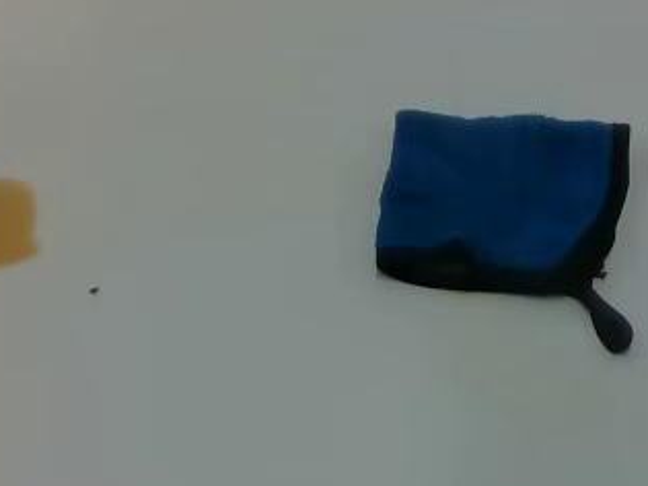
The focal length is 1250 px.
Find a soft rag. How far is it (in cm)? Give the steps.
Position in the image: (502, 200)
Endpoints: (379, 215), (613, 238)
Size in the image = sqrt((613 - 379)**2 + (238 - 215)**2) = 235 px
True size ~ 11.2 cm
Distance from the camera = focal length * true size / size in the image = 1250 * 11.2 / 235 = 59.6 cm
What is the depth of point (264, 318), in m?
0.586
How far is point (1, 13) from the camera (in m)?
0.696
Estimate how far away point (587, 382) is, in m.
0.566
